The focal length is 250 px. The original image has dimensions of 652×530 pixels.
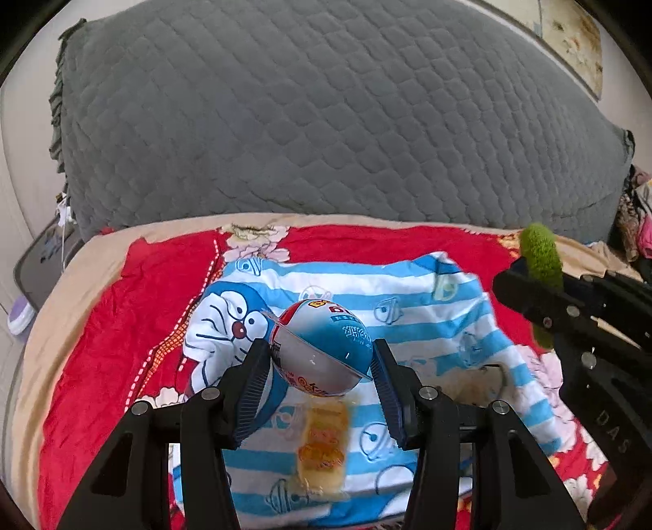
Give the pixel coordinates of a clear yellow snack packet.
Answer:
[324, 444]

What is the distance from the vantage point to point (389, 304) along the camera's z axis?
284 millimetres

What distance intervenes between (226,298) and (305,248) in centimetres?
16.3

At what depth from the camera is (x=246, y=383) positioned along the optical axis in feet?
0.278

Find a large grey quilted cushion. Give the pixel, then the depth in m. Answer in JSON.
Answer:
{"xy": [326, 114], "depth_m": 0.373}

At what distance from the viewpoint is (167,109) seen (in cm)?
31.6

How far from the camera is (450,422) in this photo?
0.201 feet

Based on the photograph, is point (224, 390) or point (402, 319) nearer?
point (224, 390)

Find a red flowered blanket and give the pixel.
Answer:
(102, 326)

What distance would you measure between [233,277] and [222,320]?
5.6cm

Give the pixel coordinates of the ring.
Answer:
(542, 257)

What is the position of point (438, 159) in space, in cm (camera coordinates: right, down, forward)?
(23.7, -24.5, 43.1)

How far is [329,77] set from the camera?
1.088 ft

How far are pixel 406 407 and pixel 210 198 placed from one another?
1.584 ft

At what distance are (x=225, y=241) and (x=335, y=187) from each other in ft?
0.749

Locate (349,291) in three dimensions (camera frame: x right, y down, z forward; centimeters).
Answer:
(3.0, 1.3, 27.3)

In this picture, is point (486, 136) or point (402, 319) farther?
point (486, 136)

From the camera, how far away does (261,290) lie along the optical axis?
0.866 ft

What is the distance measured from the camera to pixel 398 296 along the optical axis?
0.922 ft

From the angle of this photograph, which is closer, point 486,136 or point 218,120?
point 218,120

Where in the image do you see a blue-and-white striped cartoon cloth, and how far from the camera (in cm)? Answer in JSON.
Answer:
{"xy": [408, 322], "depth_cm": 28.1}

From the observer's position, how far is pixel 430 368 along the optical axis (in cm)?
24.1
